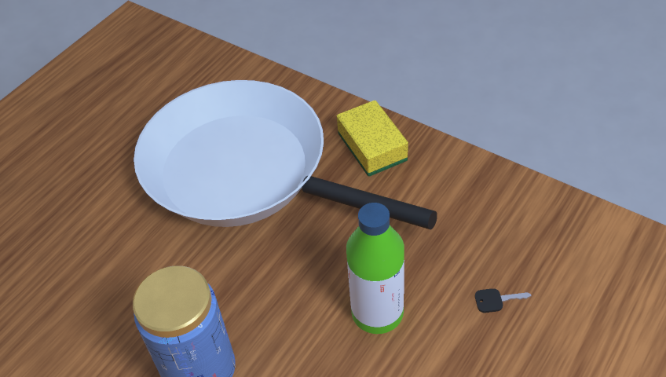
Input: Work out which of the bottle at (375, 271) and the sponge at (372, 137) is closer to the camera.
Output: That would be the bottle.
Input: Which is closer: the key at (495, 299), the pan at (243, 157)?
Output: the key
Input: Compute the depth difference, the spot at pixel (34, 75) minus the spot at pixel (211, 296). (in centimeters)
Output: Roughly 42 cm farther from the camera.
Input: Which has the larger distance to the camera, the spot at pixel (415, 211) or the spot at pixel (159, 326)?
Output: The spot at pixel (415, 211) is the more distant one.
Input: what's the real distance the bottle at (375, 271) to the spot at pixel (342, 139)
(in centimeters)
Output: About 32 cm, straight-line.
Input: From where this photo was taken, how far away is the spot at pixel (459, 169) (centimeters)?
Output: Close to 103 cm.
